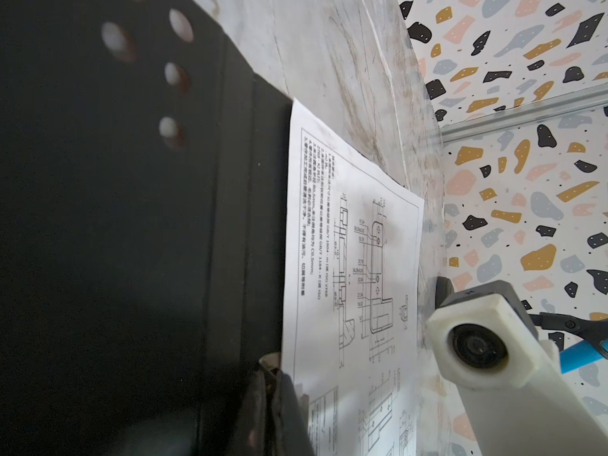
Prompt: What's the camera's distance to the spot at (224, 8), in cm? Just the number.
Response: 9.3

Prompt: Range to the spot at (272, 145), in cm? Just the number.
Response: 10.8

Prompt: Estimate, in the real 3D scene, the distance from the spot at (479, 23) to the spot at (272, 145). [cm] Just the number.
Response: 47.9

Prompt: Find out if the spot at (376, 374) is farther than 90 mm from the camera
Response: Yes.

